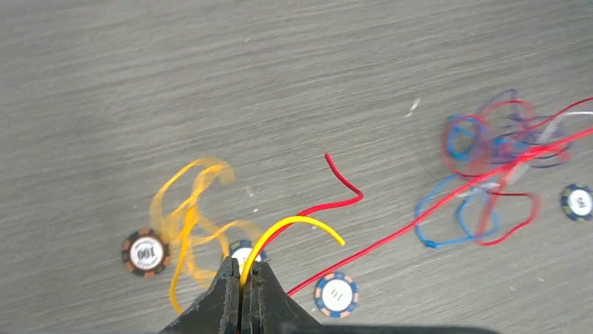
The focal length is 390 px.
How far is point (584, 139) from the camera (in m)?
0.42
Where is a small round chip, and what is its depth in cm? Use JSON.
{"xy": [578, 200], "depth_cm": 40.3}
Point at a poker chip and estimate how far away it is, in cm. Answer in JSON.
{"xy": [335, 294], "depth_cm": 35.3}
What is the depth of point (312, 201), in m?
0.36
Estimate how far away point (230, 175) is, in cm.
35.2
